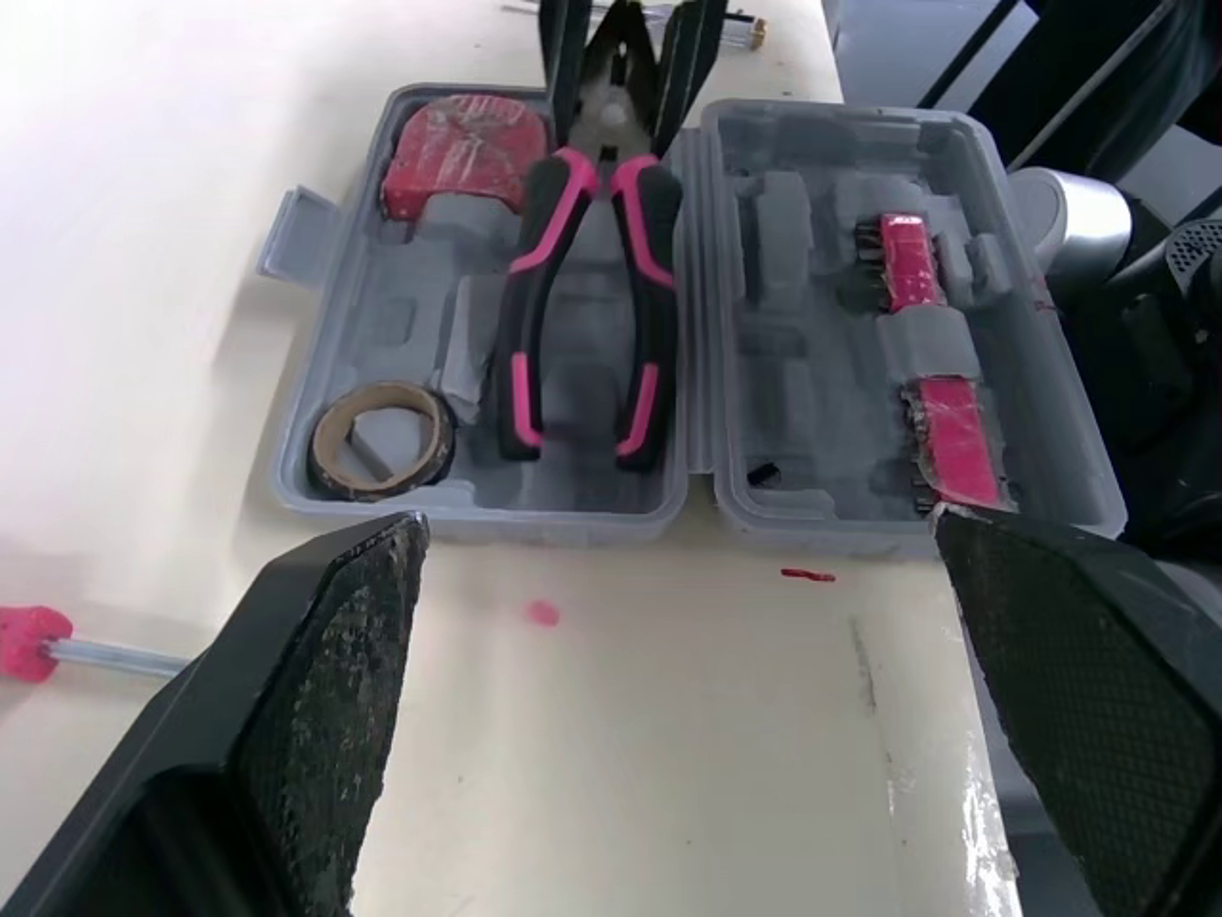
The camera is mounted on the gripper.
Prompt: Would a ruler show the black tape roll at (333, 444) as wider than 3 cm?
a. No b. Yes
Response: b. Yes

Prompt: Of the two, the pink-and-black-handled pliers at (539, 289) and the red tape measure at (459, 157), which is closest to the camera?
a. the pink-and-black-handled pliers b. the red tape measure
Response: a. the pink-and-black-handled pliers

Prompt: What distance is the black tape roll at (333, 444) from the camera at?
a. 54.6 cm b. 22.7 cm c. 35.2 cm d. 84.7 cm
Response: b. 22.7 cm

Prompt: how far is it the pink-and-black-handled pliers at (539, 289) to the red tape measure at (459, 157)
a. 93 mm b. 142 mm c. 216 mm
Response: a. 93 mm

